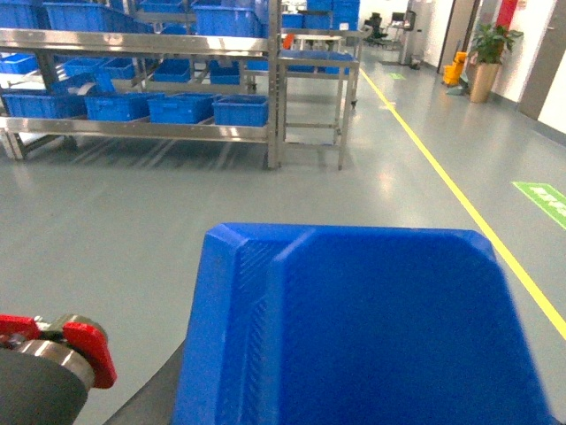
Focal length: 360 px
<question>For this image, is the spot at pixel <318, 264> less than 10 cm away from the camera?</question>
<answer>yep</answer>
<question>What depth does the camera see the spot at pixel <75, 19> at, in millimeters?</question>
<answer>Close to 2131 mm.</answer>
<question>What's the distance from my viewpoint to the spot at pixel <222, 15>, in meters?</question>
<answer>The camera is 2.101 m from the spot at pixel <222, 15>.</answer>
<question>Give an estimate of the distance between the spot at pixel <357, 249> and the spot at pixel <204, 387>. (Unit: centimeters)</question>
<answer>Looks like 3.7 cm.</answer>
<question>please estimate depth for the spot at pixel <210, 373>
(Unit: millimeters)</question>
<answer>Around 63 mm.</answer>
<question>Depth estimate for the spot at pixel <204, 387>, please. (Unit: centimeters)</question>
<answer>About 6.3 cm from the camera.</answer>
